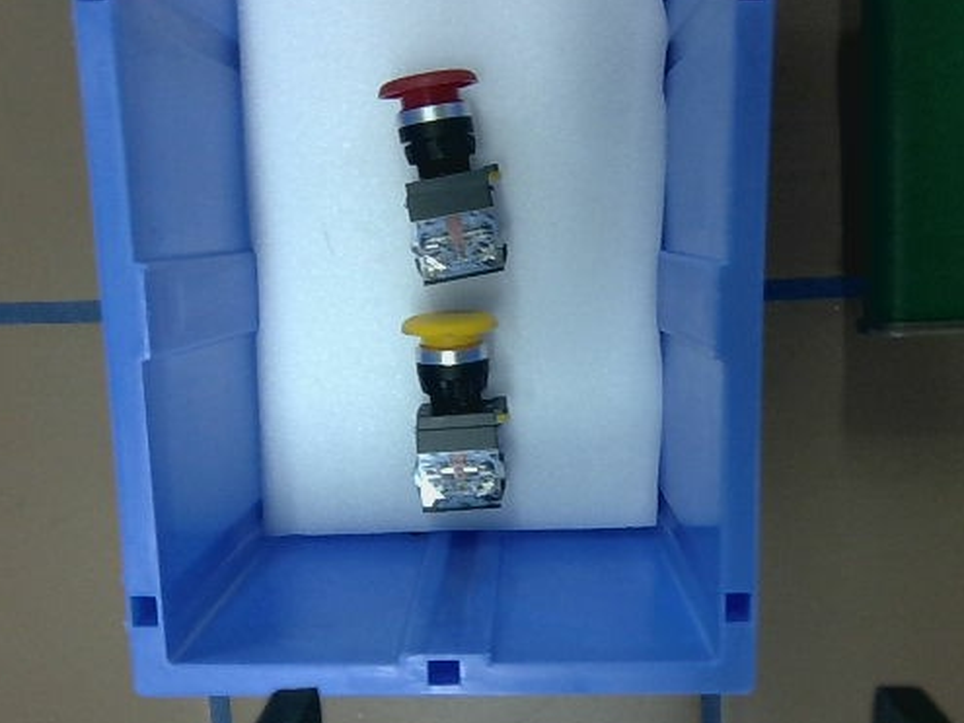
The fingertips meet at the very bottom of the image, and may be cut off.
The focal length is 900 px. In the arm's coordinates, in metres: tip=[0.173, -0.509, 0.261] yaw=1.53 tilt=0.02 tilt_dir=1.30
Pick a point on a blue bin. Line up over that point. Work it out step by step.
Blue bin: pixel (238, 610)
Where the gripper would land: (557, 451)
Offset right in the image ≈ -0.120 m
Offset up in the image ≈ -0.044 m
Image right, in the arm's axes = (cos(yaw), sin(yaw)) = (cos(1.53), sin(1.53)) = (0.041, 0.999)
Image up, in the arm's axes = (-sin(yaw), cos(yaw)) = (-0.999, 0.041)
Move = offset right × image right + offset up × image up = -0.120 × (0.041, 0.999) + (-0.044) × (-0.999, 0.041) = (0.039, -0.122) m
Goal = tip + move = (0.173, -0.509) + (0.039, -0.122) = (0.212, -0.631) m
Distance to move = √(0.039² + (-0.122)²) = 0.128 m
Lined up already (within 0.02 m)? 0.128 ≥ 0.02, so no
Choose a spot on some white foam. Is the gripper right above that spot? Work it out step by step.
White foam: pixel (540, 2)
Where the gripper would land: (557, 451)
Offset right in the image ≈ -0.003 m
Offset up in the image ≈ 0.185 m
Image right, in the arm's axes = (cos(yaw), sin(yaw)) = (cos(1.53), sin(1.53)) = (0.041, 0.999)
Image up, in the arm's axes = (-sin(yaw), cos(yaw)) = (-0.999, 0.041)
Move = offset right × image right + offset up × image up = -0.003 × (0.041, 0.999) + 0.185 × (-0.999, 0.041) = (-0.185, 0.005) m
Goal = tip + move = (0.173, -0.509) + (-0.185, 0.005) = (-0.012, -0.504) m
Distance to move = √((-0.185)² + 0.005²) = 0.185 m
Lined up (within 0.02 m)? 0.185 ≥ 0.02, so no
